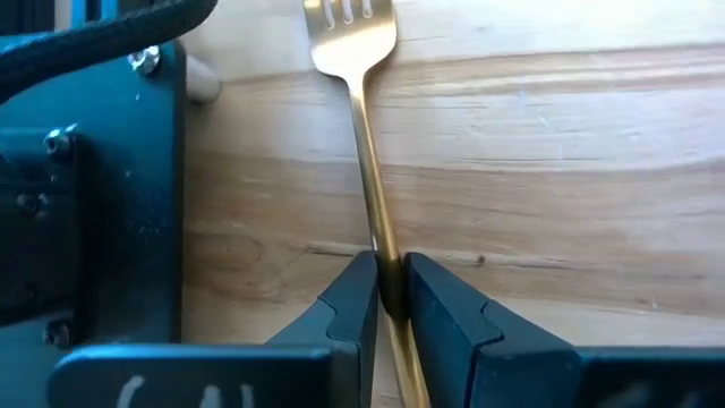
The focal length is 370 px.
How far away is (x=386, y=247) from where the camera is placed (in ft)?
0.353

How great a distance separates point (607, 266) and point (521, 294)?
0.024 metres

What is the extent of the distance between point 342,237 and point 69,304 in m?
0.082

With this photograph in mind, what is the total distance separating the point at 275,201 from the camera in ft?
0.410

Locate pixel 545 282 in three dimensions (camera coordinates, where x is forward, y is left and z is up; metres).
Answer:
(0.104, -0.051, -0.022)

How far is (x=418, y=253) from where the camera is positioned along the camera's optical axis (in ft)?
0.343

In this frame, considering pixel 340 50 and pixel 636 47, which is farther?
pixel 340 50

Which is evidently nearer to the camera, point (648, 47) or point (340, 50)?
point (648, 47)

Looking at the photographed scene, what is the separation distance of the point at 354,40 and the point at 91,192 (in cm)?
9.1

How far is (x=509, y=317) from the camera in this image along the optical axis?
2.66 inches

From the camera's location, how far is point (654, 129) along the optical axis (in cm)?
9.5

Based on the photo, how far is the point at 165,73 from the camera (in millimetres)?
101

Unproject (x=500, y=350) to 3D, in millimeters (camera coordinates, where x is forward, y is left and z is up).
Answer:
(56, -21, -22)

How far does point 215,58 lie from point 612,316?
149 millimetres

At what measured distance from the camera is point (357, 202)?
11.8 cm

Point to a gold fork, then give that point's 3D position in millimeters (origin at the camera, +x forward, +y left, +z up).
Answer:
(368, 147), at (112, -1, 18)

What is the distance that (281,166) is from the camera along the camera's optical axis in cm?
12.4

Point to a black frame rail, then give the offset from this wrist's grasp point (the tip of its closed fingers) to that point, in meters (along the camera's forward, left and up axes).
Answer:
(125,194), offset (-0.005, 0.079, 0.023)
